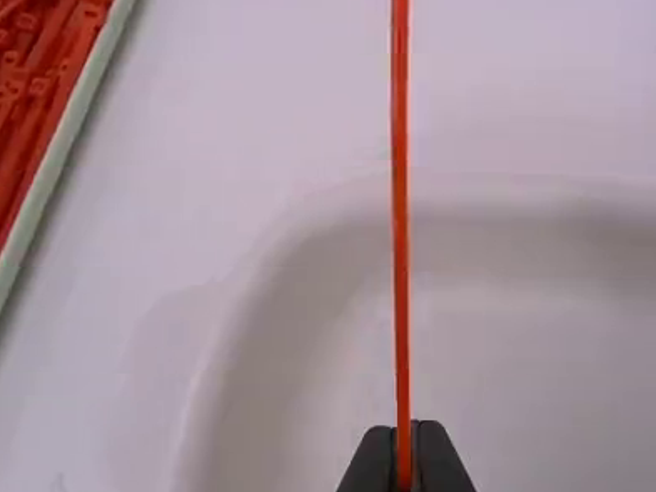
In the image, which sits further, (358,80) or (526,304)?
(358,80)

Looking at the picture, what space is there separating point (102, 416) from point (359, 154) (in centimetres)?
13.1

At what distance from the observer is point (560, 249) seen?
18.2 cm

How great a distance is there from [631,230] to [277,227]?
99mm

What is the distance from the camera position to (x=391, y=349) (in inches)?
8.16

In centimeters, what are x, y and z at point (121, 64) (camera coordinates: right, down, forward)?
(-9.3, -8.3, 30.6)

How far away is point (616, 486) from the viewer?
0.559 feet

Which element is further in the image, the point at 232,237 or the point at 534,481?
the point at 232,237

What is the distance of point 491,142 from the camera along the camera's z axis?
22.2cm

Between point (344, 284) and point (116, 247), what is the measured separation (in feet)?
0.357

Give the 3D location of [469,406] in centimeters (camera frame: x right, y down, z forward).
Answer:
(4.2, 4.8, 19.3)

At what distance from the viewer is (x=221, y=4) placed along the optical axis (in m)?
0.296

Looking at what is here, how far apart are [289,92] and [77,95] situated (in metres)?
0.095

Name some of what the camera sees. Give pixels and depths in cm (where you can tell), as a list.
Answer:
- bowl (570, 229): 17.3 cm
- red cable tie (399, 114)

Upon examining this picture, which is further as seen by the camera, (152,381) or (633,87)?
(152,381)

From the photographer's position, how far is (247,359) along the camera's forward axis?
0.632 ft

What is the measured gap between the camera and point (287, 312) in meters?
0.200

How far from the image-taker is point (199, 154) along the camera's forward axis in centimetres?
27.0
